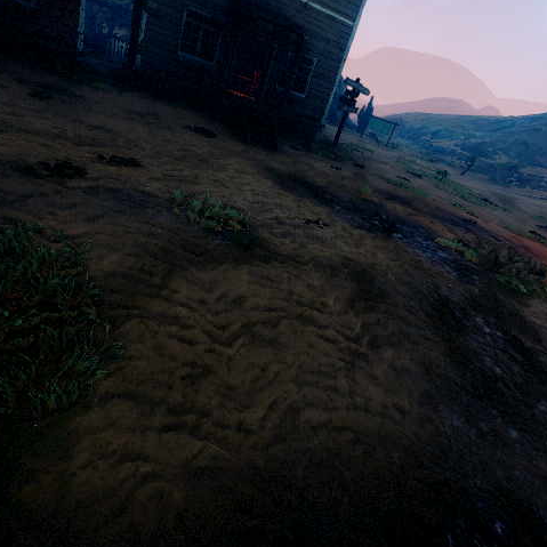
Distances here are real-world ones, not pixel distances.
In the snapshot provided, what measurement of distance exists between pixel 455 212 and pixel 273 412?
12584mm

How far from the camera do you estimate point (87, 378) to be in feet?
7.77

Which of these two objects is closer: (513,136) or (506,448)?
(506,448)

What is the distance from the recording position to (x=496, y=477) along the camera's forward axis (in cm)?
276

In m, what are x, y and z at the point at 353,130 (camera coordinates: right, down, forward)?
(8.77, -15.75, 39.58)

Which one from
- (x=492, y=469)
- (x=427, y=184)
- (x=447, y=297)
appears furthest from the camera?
(x=427, y=184)

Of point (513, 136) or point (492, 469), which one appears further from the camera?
point (513, 136)

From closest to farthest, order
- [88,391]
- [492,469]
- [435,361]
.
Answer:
[88,391] → [492,469] → [435,361]

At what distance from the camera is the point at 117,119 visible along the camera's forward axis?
9.17 metres

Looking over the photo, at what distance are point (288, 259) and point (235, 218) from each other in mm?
1231

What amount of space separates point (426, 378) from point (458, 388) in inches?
13.3

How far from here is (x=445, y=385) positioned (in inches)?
141

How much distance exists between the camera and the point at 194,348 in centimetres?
294

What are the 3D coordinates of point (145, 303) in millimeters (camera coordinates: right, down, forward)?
(-1137, 258, 3269)

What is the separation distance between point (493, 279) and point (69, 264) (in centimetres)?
703

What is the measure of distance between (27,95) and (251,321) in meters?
8.76

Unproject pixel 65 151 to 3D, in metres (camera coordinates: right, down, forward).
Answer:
(-3.33, -1.96, 5.81)

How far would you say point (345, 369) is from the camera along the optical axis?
3.32 m

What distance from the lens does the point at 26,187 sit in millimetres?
4291

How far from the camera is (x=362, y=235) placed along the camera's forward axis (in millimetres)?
6814

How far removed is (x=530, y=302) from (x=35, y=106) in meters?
10.5

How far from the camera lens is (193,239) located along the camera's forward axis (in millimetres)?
4483

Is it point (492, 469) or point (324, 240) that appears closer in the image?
point (492, 469)
